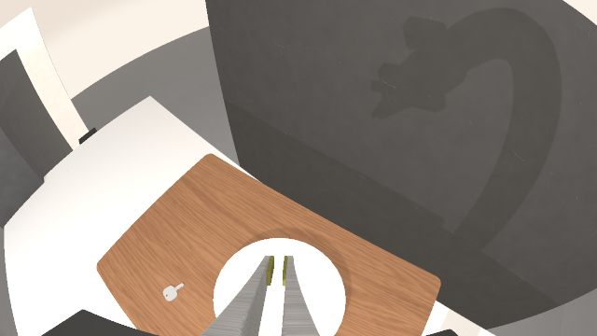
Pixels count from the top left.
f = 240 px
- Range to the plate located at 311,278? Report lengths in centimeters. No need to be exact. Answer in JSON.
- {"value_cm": 40}
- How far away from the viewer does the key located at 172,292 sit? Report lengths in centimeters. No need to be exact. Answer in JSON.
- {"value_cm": 37}
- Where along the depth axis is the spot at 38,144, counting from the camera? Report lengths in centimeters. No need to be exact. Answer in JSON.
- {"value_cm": 60}
